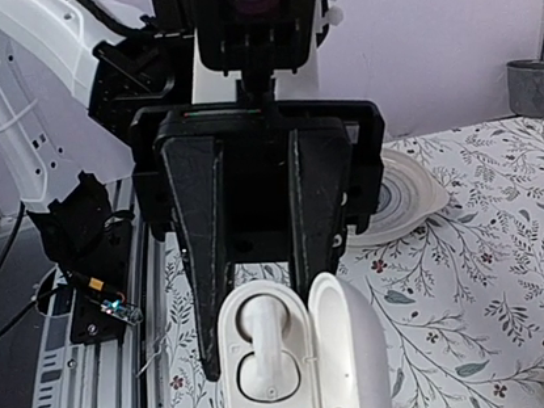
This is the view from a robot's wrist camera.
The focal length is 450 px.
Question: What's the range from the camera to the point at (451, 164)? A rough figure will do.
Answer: 24 inches

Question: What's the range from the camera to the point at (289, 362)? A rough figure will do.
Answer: 4 inches

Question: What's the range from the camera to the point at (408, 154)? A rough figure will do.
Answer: 25 inches

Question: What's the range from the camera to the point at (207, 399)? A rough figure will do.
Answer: 16 inches

